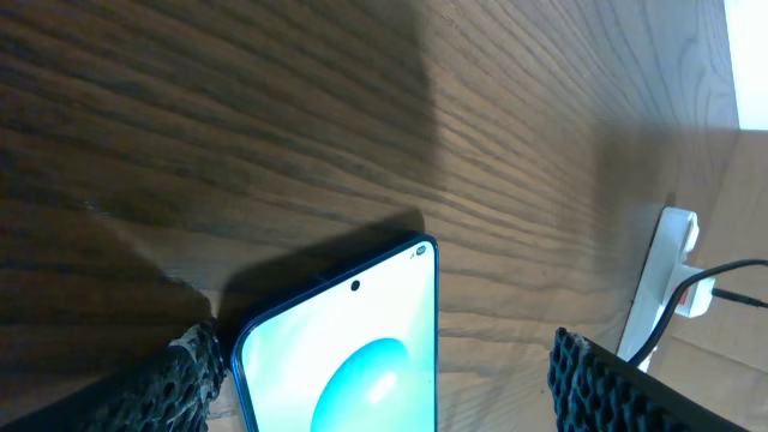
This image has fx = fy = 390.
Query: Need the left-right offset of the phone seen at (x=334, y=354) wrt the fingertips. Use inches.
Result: left: 0.6 in
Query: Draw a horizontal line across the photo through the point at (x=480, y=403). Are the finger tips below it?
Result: no
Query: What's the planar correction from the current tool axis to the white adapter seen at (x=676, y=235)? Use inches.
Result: right: 12.0 in / down: 4.9 in
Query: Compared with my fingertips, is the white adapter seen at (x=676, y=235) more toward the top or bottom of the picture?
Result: top
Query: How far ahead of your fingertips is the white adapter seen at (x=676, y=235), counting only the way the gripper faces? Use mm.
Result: roughly 287 mm
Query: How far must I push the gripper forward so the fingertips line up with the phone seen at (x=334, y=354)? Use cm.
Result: roughly 1.4 cm
